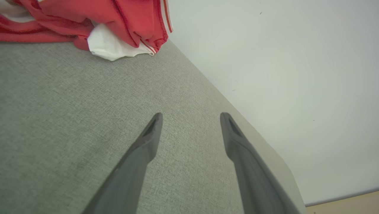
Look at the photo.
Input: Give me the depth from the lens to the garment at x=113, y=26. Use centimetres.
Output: I'd say 17.2 cm.
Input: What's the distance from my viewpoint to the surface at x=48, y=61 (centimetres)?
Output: Roughly 14.3 cm from the viewpoint.
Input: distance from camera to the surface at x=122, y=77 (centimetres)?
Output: Roughly 19.8 cm.
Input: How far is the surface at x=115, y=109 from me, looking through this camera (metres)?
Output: I'd estimate 0.171 m.
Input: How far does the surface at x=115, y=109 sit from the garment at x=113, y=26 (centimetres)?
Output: They're about 10.3 cm apart.
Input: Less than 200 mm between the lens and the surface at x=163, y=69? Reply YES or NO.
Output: NO
